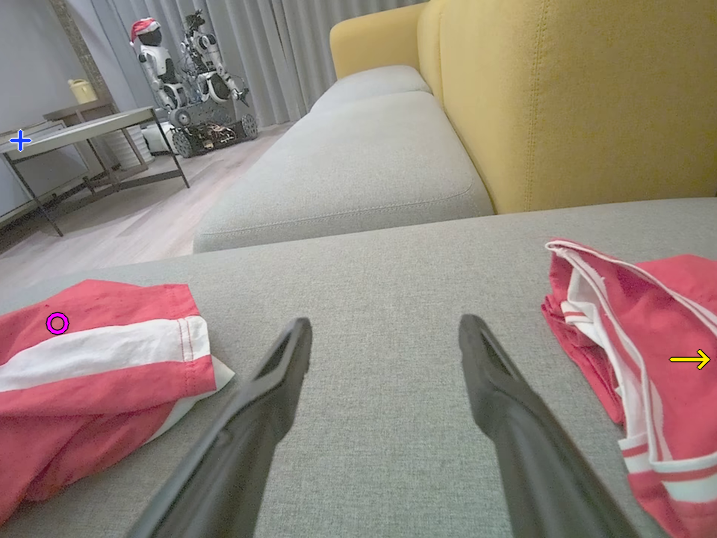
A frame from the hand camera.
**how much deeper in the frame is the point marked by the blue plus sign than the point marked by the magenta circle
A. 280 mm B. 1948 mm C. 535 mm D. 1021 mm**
B.

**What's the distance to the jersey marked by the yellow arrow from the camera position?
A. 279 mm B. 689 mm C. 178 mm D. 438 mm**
C.

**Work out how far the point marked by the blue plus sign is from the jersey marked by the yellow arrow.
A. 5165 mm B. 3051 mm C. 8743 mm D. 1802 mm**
B.

